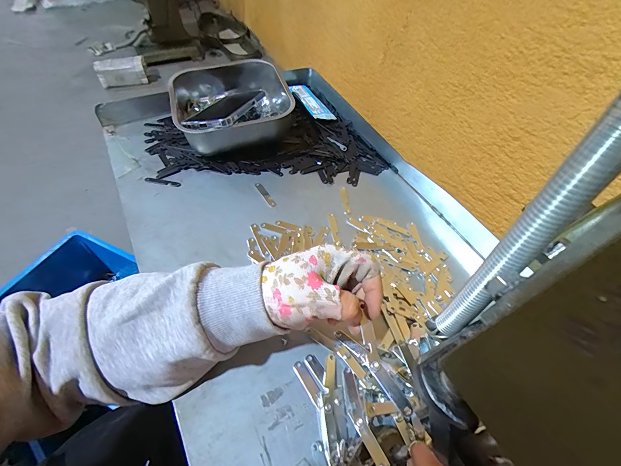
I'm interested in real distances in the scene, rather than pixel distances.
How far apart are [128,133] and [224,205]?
24.1 centimetres

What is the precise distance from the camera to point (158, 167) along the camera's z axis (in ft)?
1.525

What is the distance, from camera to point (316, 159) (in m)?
0.493

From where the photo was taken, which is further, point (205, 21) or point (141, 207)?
point (205, 21)

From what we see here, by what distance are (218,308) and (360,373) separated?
16.0 centimetres

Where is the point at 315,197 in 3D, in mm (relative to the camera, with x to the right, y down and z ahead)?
(8, -52, 448)

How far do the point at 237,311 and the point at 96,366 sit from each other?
0.408 feet

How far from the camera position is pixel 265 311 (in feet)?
0.778

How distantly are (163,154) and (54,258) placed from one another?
25.35 inches

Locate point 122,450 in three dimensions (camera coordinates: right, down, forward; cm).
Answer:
(-24.0, 27.8, 39.1)

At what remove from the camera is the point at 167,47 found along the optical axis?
7.096 ft

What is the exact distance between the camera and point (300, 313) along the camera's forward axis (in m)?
0.228

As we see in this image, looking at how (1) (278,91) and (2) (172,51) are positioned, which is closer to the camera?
(1) (278,91)

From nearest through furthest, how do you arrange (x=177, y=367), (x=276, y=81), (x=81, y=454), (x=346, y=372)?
(x=177, y=367)
(x=346, y=372)
(x=81, y=454)
(x=276, y=81)

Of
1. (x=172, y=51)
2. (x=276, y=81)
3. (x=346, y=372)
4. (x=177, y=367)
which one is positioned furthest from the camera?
(x=172, y=51)

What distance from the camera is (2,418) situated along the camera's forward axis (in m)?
0.220

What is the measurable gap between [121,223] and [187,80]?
1.402 meters

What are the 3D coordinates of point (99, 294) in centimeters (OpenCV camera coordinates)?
(-18.6, 5.4, 27.0)

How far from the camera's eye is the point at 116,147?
0.487 metres

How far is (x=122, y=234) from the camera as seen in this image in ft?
5.385

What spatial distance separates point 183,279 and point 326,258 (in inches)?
4.67

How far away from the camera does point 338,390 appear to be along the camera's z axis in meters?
0.295

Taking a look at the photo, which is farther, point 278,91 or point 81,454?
point 278,91
